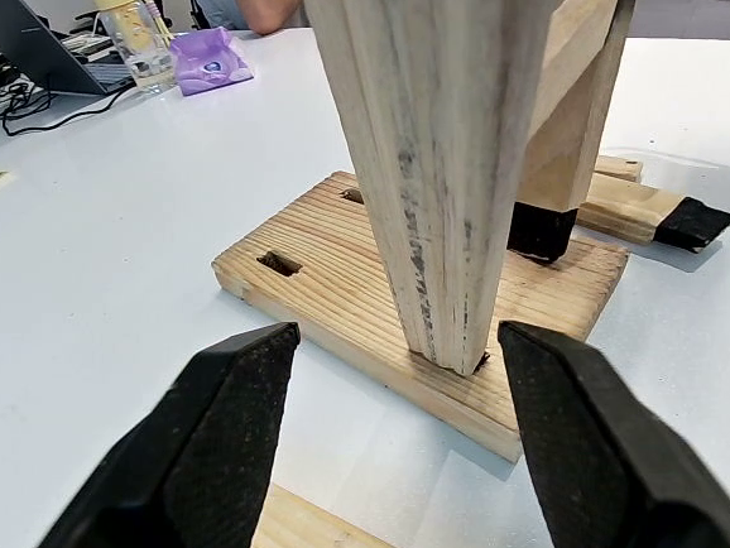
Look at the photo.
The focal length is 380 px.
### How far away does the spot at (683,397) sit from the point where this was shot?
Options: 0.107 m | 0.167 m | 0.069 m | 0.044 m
0.167 m

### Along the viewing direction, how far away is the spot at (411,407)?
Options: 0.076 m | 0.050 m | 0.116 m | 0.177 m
0.177 m

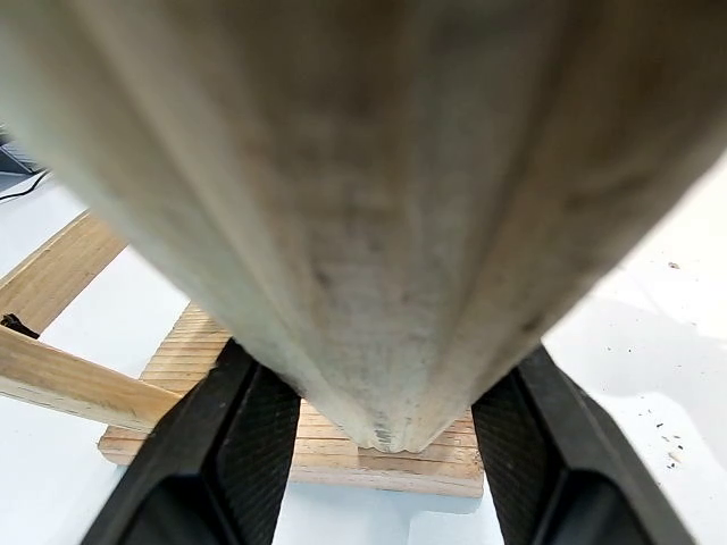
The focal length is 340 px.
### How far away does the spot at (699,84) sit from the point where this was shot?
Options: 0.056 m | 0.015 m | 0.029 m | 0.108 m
0.029 m

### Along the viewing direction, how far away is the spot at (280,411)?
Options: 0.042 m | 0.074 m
0.074 m

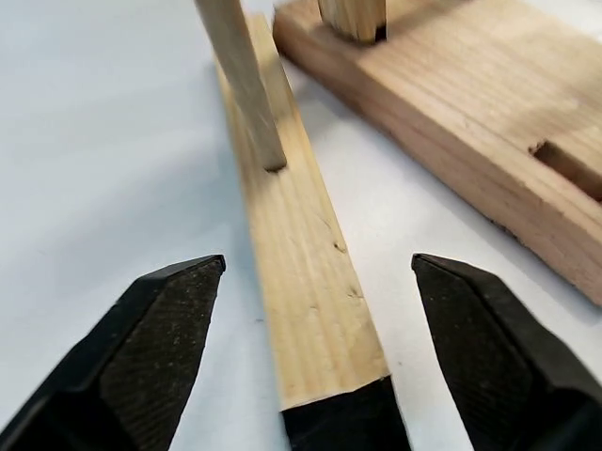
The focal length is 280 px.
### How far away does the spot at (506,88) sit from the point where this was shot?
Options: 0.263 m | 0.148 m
0.148 m

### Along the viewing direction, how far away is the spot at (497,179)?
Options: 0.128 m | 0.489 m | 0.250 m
0.128 m

